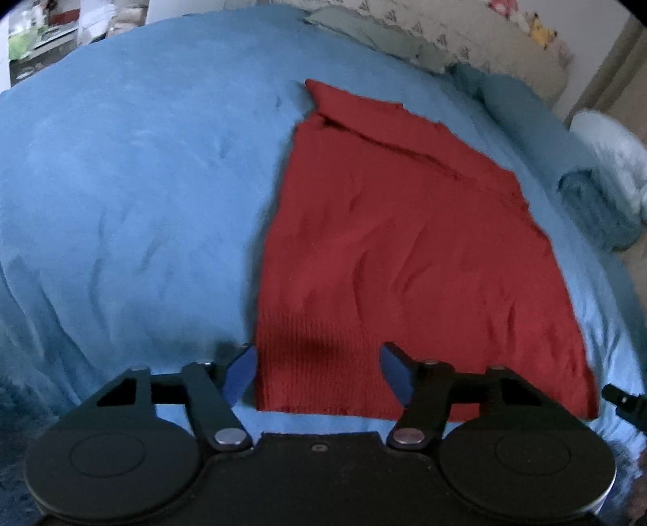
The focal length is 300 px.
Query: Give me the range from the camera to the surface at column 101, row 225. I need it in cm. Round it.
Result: Around 17 centimeters.
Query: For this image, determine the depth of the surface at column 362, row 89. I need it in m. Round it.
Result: Around 0.51 meters.
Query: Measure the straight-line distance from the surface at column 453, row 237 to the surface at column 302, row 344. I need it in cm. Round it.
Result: Around 22 centimeters.
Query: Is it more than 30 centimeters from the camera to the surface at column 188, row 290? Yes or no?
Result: No.
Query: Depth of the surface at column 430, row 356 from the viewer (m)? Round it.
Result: Around 0.21 meters.
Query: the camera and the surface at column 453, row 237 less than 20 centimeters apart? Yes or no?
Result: No.
